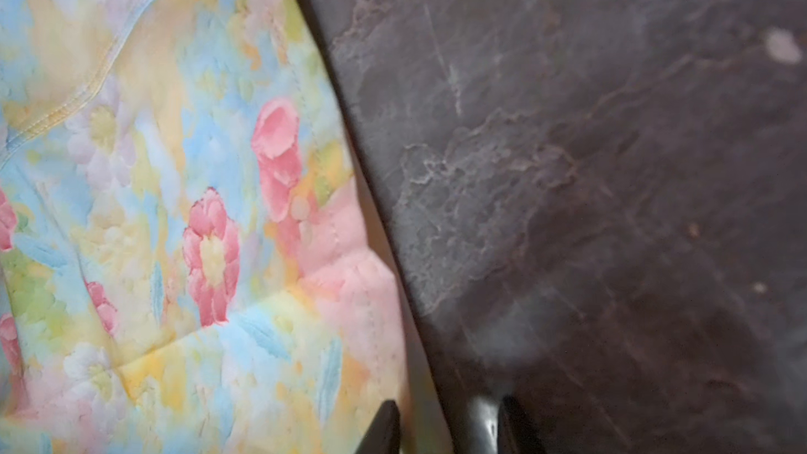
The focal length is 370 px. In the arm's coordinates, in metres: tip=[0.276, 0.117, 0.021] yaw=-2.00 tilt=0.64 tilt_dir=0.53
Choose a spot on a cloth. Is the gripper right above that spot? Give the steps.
Cloth: at (194, 349)
Going straight down, the gripper lands at: (459, 400)
Error right in the picture ≈ -0.120 m
Error up in the picture ≈ -0.011 m (measured parallel to the ground, though from here the point appears above the landing spot)
Picture right, in the arm's axes = (cos(yaw), sin(yaw)) = (cos(-2.00), sin(-2.00)) = (-0.416, -0.909)
Picture up, in the arm's axes = (-sin(yaw), cos(yaw)) = (0.909, -0.416)
Move = error right × picture right + error up × picture up = -0.120 × (-0.416, -0.909) + (-0.011) × (0.909, -0.416) = (0.040, 0.114) m
New position = tip + move = (0.276, 0.117) + (0.040, 0.114) = (0.316, 0.231) m
Distance to move = √(0.040² + 0.114²) = 0.121 m
Lined up (within 0.02 m)? 0.121 ≥ 0.02, so no
